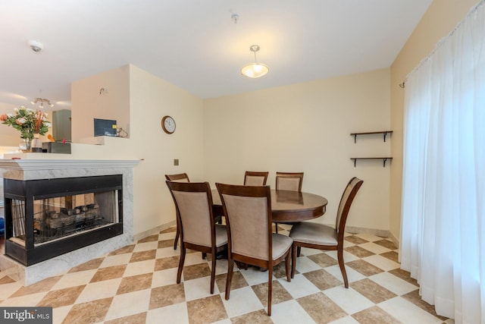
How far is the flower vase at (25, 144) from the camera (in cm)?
200.4
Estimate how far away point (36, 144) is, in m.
2.021
